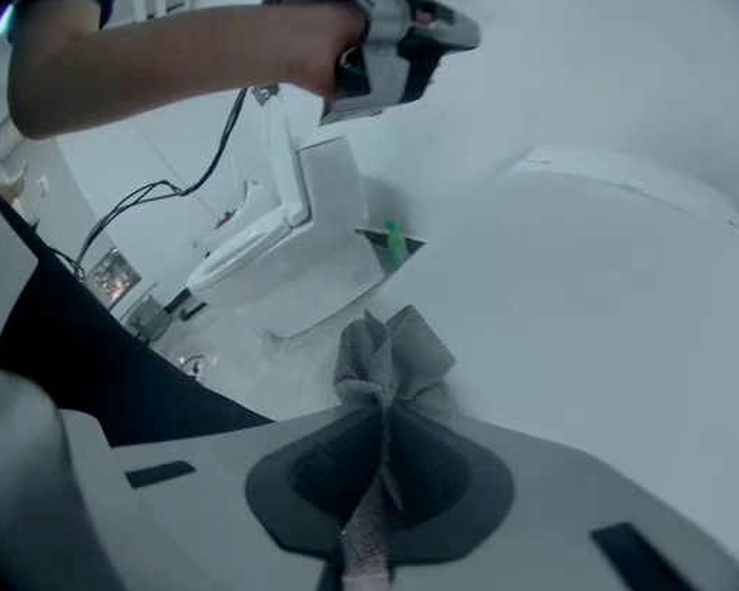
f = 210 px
- closer to camera (the spot at (399, 221) vs the spot at (578, 228)): the spot at (578, 228)
- distance between the spot at (578, 228) and the spot at (205, 315): 1934 millimetres
- farther of the spot at (205, 315) and the spot at (376, 157): the spot at (205, 315)
